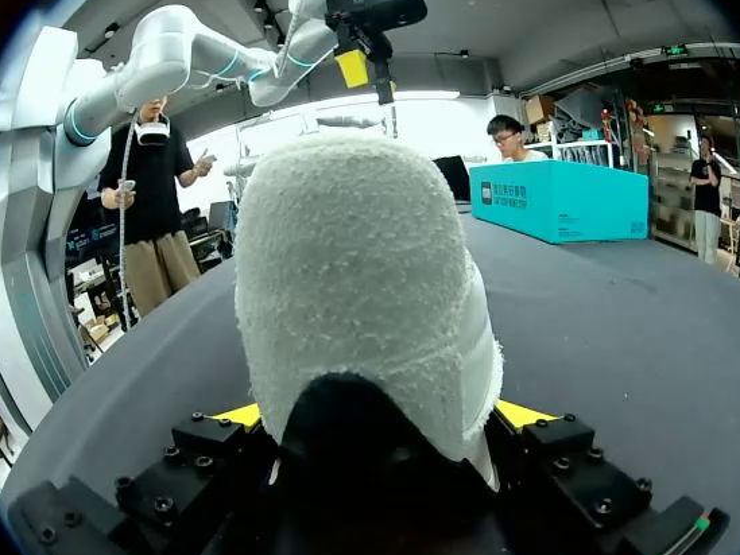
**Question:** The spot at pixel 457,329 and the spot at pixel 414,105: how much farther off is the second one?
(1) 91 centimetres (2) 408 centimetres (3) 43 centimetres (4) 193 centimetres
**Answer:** (2)

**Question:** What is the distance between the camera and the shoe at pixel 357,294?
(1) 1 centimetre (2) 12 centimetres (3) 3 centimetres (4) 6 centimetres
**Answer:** (4)

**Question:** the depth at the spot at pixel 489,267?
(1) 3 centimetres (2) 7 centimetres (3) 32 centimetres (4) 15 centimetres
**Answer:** (3)

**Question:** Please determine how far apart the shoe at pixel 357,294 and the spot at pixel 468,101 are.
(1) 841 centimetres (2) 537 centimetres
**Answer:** (2)

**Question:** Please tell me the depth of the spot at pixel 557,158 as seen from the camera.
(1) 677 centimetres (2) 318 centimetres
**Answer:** (2)

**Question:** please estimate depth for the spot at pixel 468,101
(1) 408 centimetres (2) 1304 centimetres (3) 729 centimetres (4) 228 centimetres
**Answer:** (1)

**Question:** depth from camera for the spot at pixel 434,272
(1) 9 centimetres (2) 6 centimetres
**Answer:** (2)

